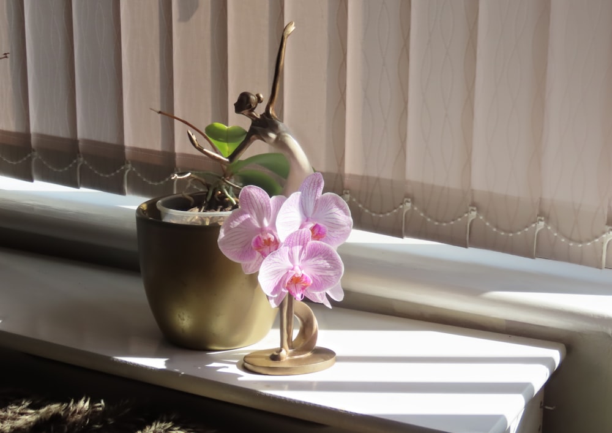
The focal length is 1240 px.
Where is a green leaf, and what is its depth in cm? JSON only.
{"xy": [265, 162], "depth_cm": 136.3}
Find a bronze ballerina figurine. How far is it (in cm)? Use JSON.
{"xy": [268, 128], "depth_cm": 131.7}
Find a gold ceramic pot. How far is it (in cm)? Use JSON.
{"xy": [198, 285], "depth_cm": 132.7}
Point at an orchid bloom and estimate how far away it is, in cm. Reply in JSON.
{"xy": [251, 229], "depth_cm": 126.4}
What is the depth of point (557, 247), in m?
1.38
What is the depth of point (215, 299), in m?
1.33
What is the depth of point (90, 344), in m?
1.41
